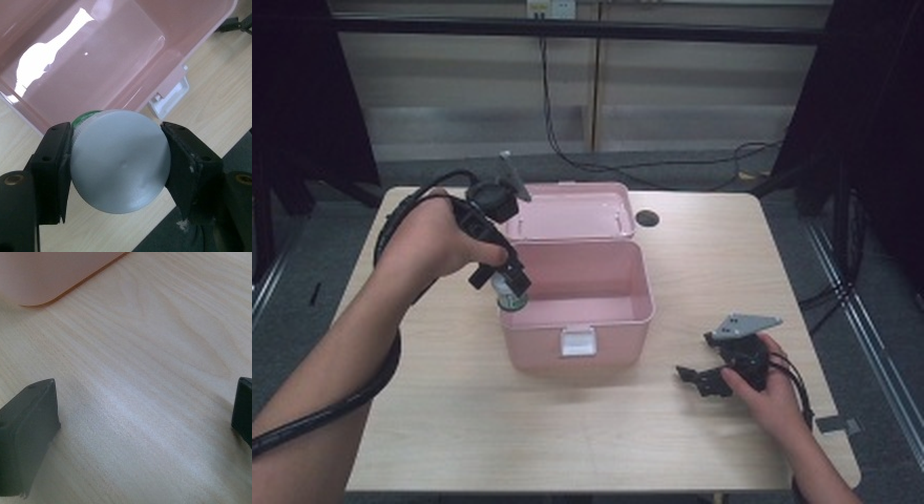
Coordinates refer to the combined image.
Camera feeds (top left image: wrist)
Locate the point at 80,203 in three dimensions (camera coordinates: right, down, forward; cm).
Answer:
(-6.3, 10.6, 30.7)

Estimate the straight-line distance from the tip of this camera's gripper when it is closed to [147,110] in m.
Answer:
0.226

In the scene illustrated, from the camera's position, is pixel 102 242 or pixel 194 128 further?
pixel 194 128

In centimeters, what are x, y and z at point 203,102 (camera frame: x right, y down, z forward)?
(11.4, -3.6, 36.1)

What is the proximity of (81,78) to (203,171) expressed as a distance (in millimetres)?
251

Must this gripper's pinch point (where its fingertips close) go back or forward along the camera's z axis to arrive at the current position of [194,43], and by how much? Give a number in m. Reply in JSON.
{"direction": "forward", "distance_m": 0.101}

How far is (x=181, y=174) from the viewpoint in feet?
0.277

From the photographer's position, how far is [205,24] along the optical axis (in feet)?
0.810

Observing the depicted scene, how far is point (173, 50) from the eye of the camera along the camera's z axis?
29.0cm

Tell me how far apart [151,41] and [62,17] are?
12.7 centimetres

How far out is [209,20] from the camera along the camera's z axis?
0.240 m

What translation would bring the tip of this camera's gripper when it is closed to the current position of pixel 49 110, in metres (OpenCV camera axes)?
(-0.092, -0.027, 0.173)

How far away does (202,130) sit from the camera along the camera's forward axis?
36.2 cm

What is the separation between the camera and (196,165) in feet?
0.249

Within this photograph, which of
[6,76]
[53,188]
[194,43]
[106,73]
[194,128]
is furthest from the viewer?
[194,128]

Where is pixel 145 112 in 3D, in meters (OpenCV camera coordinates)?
(0.026, -0.019, 0.334)

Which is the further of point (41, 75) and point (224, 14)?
point (41, 75)

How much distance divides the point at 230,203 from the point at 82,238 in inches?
11.44

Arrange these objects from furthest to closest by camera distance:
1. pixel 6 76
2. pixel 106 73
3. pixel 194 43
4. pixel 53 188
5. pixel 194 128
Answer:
pixel 194 128 > pixel 106 73 > pixel 6 76 > pixel 194 43 > pixel 53 188

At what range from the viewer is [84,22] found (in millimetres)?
297

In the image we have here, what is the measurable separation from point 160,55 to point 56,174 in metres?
0.291

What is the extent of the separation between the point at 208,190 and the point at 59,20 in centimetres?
28.6

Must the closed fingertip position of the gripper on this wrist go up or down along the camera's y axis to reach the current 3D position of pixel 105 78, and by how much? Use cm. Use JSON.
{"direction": "up", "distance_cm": 7.2}

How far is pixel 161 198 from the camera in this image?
343 mm

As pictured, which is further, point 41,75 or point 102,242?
point 102,242

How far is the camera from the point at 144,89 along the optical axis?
0.238m

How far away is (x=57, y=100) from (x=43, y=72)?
39 millimetres
